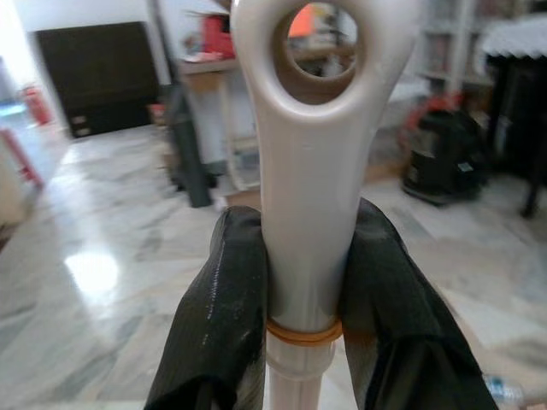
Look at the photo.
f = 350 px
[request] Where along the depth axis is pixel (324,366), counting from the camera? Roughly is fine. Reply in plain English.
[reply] 11 cm from the camera.
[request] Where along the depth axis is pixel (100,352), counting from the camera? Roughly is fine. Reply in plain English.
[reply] 97 cm from the camera.
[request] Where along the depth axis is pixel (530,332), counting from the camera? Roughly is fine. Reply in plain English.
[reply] 89 cm from the camera.
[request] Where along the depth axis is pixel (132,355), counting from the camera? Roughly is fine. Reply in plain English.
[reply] 96 cm from the camera.
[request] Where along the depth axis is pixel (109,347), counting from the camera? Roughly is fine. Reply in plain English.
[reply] 99 cm from the camera.
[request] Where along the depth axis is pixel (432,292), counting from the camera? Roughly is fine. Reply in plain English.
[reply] 6 cm from the camera.
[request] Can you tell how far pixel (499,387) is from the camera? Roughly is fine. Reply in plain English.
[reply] Estimated at 77 cm.
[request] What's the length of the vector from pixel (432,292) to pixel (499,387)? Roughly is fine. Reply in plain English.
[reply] It comes to 94 cm.
